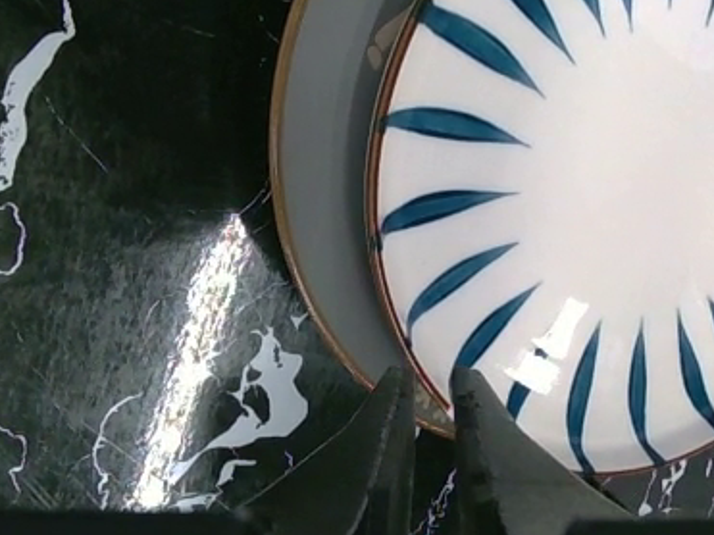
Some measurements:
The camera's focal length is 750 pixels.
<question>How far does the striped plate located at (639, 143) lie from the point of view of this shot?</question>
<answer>Roughly 22.9 cm.</answer>
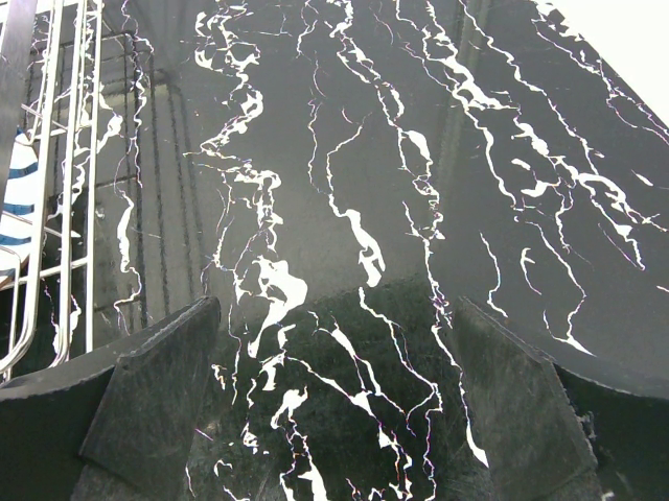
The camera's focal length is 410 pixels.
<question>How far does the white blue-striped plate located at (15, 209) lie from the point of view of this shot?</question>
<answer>Roughly 24.2 cm.</answer>
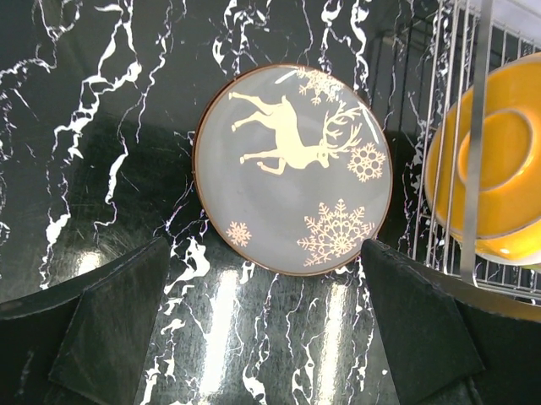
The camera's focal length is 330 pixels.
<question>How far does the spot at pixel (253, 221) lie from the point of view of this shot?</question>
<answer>Roughly 31.8 cm.</answer>
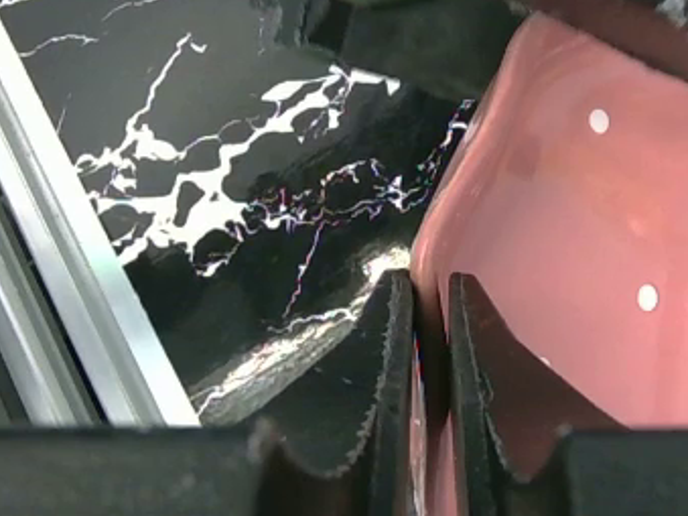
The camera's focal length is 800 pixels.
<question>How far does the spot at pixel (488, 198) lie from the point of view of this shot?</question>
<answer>Roughly 14.9 cm.</answer>
